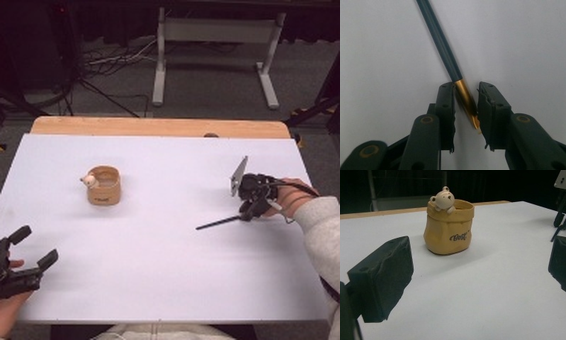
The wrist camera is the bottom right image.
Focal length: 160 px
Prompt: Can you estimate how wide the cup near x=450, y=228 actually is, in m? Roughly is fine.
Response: Just about 0.07 meters.

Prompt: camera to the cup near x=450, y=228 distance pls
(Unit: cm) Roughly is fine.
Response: The depth is 25 centimeters.

